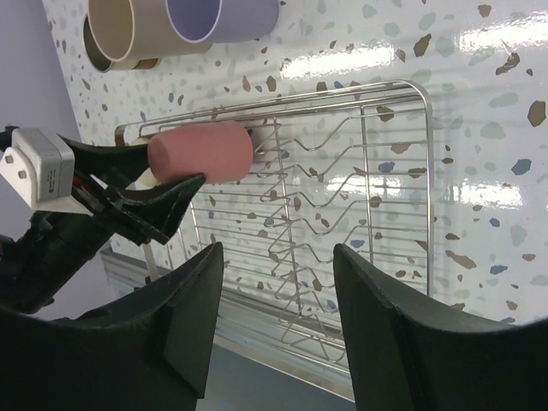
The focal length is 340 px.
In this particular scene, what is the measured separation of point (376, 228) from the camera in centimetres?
39.2

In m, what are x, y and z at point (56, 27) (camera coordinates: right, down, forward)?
(-0.444, -0.362, 0.658)

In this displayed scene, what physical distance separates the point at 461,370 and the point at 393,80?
1.089 feet

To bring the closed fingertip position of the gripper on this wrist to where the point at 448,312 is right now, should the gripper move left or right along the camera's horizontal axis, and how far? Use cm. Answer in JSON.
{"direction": "right", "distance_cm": 3.8}

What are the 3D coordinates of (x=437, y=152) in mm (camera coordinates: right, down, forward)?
(155, -57, 330)

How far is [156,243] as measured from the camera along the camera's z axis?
2.259ft

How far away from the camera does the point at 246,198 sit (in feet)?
1.640

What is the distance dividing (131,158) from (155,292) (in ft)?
1.034

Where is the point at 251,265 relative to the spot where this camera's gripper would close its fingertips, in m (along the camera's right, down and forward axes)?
(-0.046, 0.069, 0.390)

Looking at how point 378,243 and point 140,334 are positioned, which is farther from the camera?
point 378,243

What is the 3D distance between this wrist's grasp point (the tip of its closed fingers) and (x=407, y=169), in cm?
25.1

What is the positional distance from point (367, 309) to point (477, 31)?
0.298 m

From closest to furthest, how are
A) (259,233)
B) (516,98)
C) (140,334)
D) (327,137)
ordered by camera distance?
(140,334)
(516,98)
(327,137)
(259,233)

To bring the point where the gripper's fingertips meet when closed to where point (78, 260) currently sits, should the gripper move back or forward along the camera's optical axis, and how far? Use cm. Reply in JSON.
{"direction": "forward", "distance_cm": 15.5}

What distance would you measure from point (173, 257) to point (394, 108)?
502mm

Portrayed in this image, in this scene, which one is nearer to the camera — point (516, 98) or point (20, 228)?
point (516, 98)

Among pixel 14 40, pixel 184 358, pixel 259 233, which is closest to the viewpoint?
pixel 184 358

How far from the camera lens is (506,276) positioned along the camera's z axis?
329 millimetres

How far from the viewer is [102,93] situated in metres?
0.635

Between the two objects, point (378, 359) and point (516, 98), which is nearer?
point (378, 359)

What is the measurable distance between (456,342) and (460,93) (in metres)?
0.318

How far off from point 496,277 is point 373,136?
18.9 centimetres

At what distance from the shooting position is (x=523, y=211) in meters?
0.303

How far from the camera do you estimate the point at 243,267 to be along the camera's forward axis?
552mm

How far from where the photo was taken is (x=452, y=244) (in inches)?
13.73

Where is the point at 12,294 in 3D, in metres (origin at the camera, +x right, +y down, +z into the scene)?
(-0.226, 0.070, 0.280)

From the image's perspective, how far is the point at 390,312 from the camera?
0.243 ft
